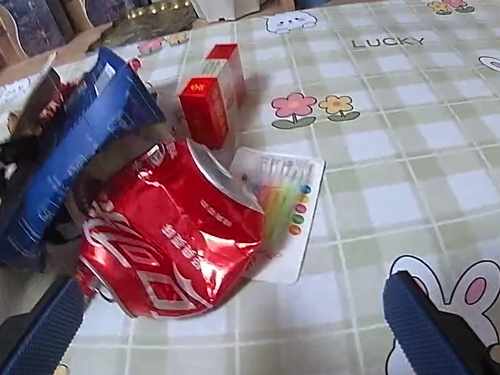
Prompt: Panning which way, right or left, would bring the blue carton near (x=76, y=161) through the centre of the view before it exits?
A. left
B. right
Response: A

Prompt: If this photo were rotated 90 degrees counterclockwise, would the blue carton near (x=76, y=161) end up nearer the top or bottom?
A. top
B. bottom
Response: B

